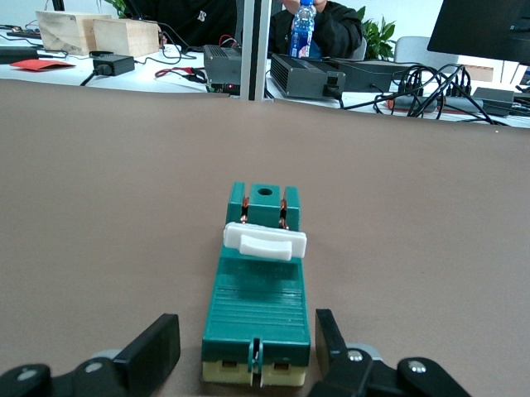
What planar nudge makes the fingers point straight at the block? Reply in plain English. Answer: Translate 0.006 metres to the right and 0.025 metres up.
